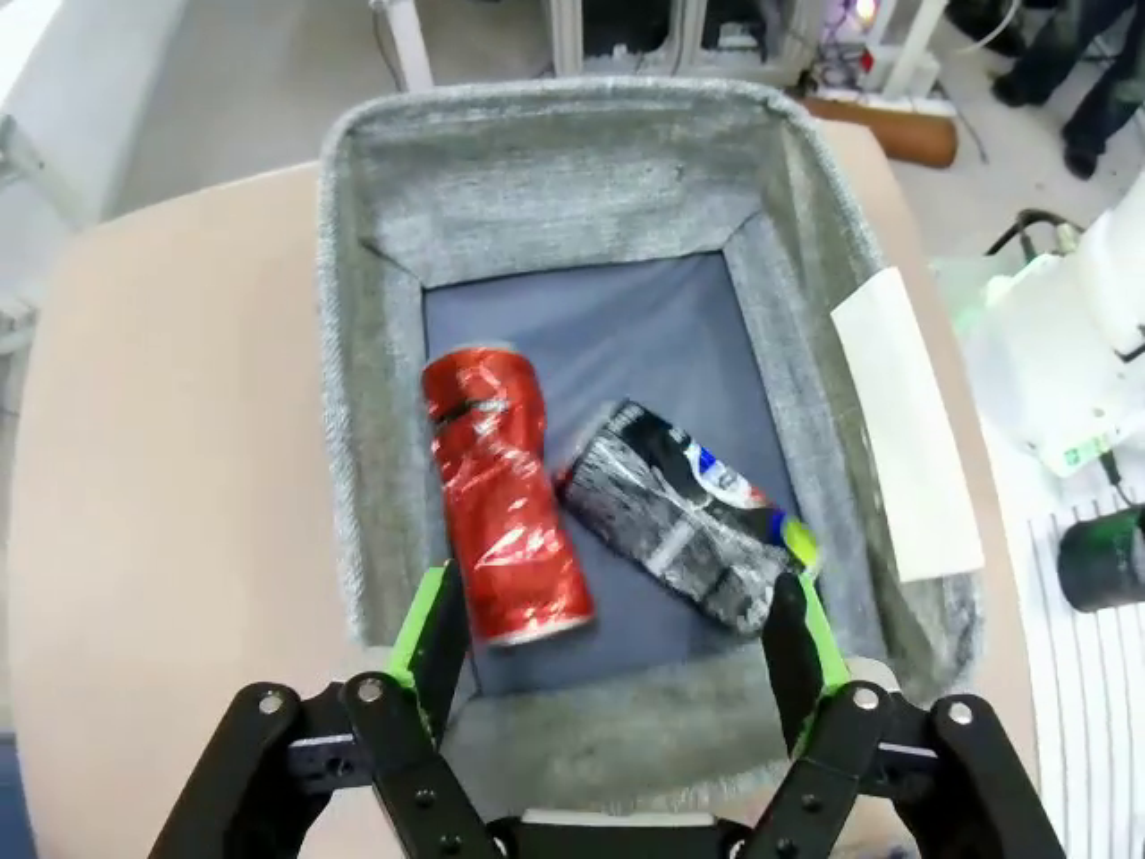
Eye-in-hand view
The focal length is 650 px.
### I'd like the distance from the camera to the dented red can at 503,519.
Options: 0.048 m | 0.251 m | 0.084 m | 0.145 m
0.251 m

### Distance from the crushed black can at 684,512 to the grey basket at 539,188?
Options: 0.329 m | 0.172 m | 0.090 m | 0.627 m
0.172 m

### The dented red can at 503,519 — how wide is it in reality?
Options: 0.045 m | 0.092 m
0.045 m

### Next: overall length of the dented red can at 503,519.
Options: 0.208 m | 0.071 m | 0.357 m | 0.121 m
0.121 m

